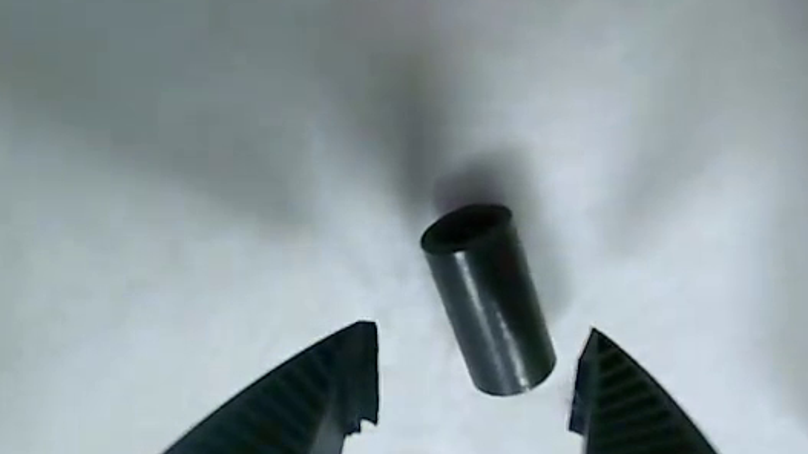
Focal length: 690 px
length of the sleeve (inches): 1.5
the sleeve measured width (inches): 0.7
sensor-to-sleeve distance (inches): 5.0
